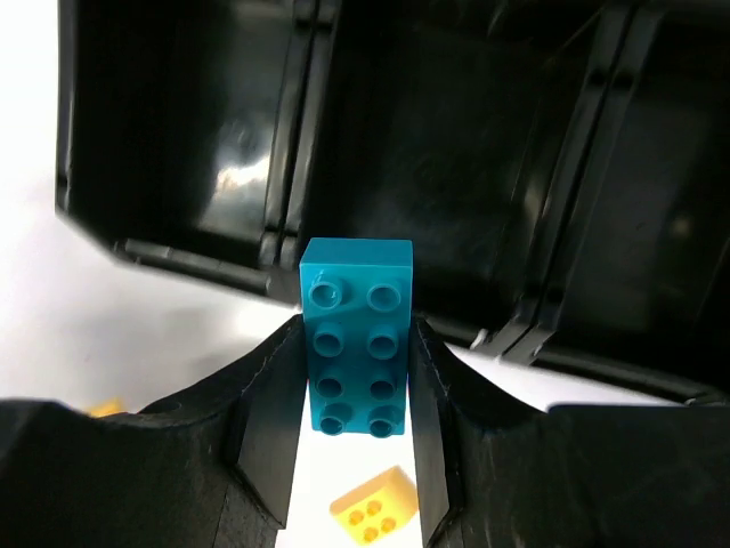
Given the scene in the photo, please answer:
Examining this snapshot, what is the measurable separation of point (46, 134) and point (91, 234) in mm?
116

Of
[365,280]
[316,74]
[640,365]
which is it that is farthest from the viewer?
[640,365]

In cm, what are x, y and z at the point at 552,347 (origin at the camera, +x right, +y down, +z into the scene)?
(9.4, 4.0, 23.4)

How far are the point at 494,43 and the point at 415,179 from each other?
0.084 metres

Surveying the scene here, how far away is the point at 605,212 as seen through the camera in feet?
0.835

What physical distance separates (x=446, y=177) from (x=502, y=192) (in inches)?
1.32

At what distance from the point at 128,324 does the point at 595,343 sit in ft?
1.034

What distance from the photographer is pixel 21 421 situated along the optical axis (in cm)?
3.4

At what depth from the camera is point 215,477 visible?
0.207 feet

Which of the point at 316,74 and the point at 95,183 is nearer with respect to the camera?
the point at 316,74

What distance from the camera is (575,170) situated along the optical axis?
18.3 centimetres

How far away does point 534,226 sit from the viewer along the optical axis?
0.200 meters

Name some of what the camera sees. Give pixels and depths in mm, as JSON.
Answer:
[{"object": "cyan-blue brick", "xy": [356, 336], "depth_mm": 136}]

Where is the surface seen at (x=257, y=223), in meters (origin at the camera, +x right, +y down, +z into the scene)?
(-0.076, -0.031, 0.289)

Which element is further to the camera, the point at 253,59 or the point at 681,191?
the point at 253,59

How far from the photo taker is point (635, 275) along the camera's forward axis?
26.0 cm

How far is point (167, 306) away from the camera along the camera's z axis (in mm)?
316

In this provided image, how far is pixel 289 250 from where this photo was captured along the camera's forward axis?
210 mm
